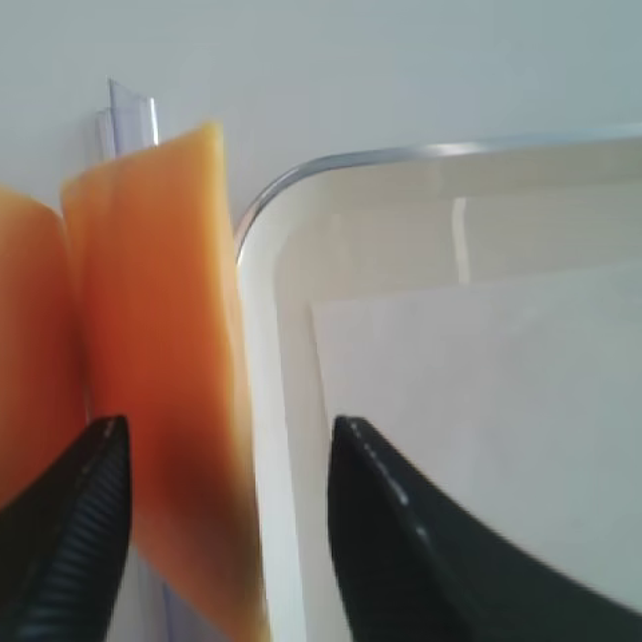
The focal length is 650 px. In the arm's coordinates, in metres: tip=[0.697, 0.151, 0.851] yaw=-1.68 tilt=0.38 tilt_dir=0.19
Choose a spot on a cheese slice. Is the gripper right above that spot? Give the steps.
Cheese slice: pixel (147, 213)
Going straight down, the gripper lands at: (230, 442)
Offset right in the picture ≈ -0.014 m
Offset up in the picture ≈ 0.042 m
Picture right, in the arm's axes = (cos(yaw), sin(yaw)) = (cos(-1.68), sin(-1.68)) = (-0.109, -0.994)
Picture up, in the arm's axes = (-sin(yaw), cos(yaw)) = (0.994, -0.109)
Move = offset right * picture right + offset up * picture up = -0.014 * (-0.109, -0.994) + 0.042 * (0.994, -0.109) = (0.043, 0.009) m
Goal = tip + move = (0.697, 0.151) + (0.043, 0.009) = (0.740, 0.160) m
Length of the move = sqrt(0.043^2 + 0.009^2) = 0.044 m
Lined up (within 0.02 m)? 0.044 >= 0.02, so no
